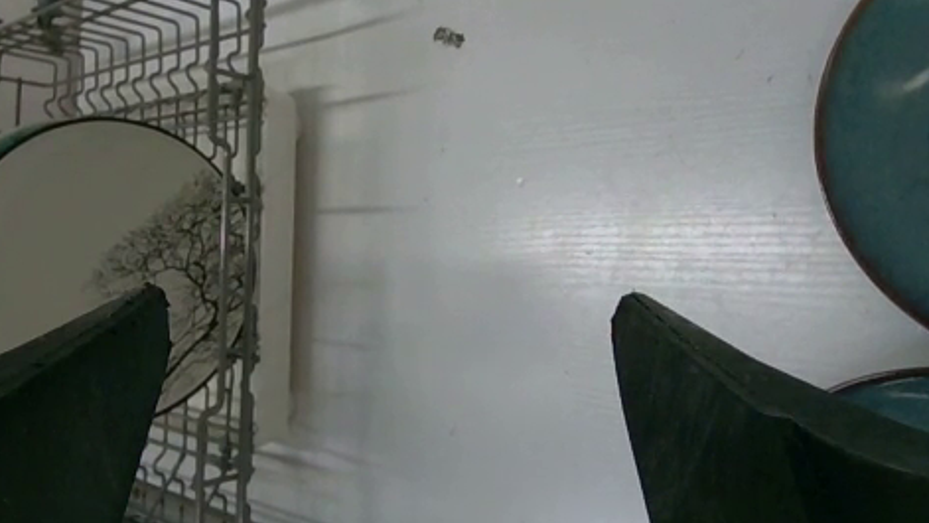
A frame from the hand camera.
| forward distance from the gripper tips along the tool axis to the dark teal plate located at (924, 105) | 19 cm |
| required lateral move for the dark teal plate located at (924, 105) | Right |
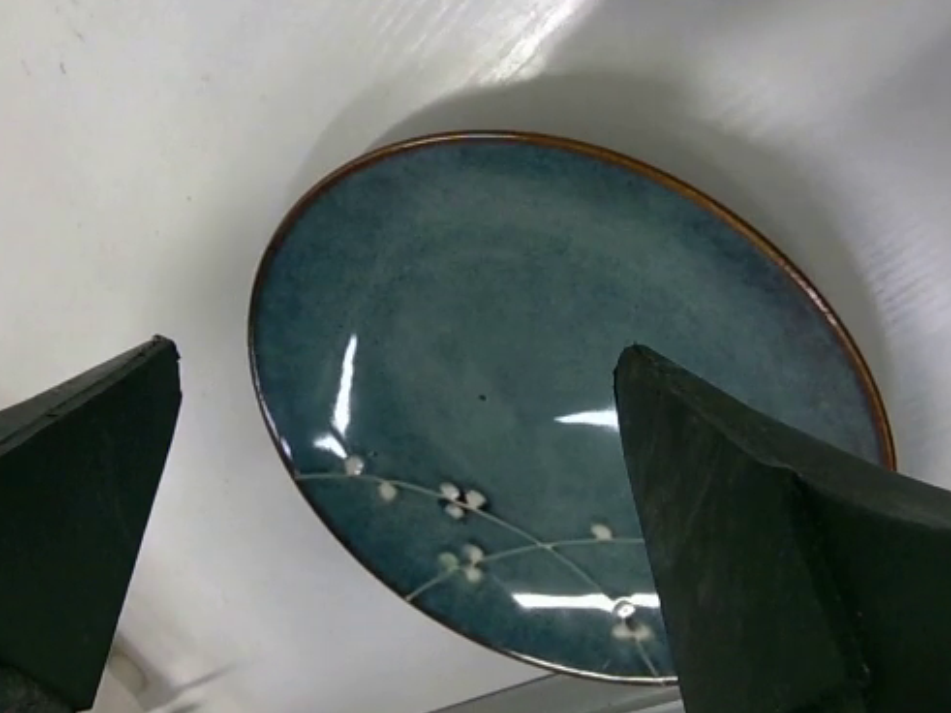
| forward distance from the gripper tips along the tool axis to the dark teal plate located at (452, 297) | 7 cm |
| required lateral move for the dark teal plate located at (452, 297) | Right |
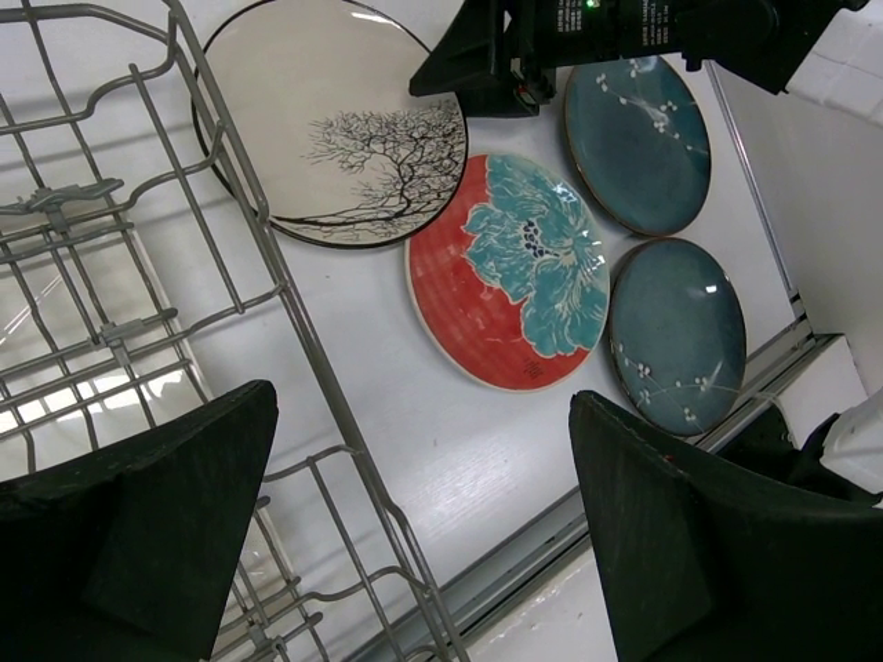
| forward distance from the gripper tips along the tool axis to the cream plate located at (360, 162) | 30 cm |
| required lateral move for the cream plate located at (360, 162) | Left |
